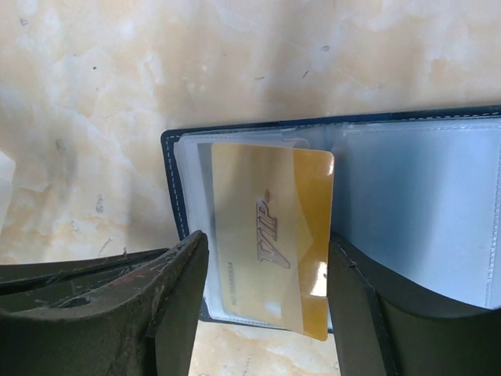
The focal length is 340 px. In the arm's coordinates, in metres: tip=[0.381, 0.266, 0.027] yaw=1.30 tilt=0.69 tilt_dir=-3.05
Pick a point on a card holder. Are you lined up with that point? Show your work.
Card holder: pixel (454, 226)
Spot straight below the gripper: (266, 236)
Error right in the image ≈ 0.075 m
Error up in the image ≈ 0.010 m
Image right, in the arm's axes = (cos(yaw), sin(yaw)) = (cos(1.30), sin(1.30)) = (0.267, 0.964)
Image up, in the arm's axes = (-sin(yaw), cos(yaw)) = (-0.964, 0.267)
Move = error right × image right + error up × image up = 0.075 × (0.267, 0.964) + 0.010 × (-0.964, 0.267) = (0.010, 0.075) m
Target = tip + move = (0.381, 0.266) + (0.010, 0.075) = (0.391, 0.341) m
Distance to move = √(0.010² + 0.075²) = 0.076 m
Lined up (within 0.02 m)? 0.076 ≥ 0.02, so no
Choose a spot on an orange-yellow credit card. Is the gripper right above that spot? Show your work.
Orange-yellow credit card: pixel (272, 179)
Spot straight below the gripper: (266, 236)
Error right in the image ≈ 0.004 m
Error up in the image ≈ 0.027 m
Image right, in the arm's axes = (cos(yaw), sin(yaw)) = (cos(1.30), sin(1.30)) = (0.267, 0.964)
Image up, in the arm's axes = (-sin(yaw), cos(yaw)) = (-0.964, 0.267)
Move = error right × image right + error up × image up = 0.004 × (0.267, 0.964) + 0.027 × (-0.964, 0.267) = (-0.025, 0.011) m
Target = tip + move = (0.381, 0.266) + (-0.025, 0.011) = (0.356, 0.277) m
Distance to move = √((-0.025)² + 0.011²) = 0.027 m
Lined up (within 0.02 m)? 0.027 ≥ 0.02, so no
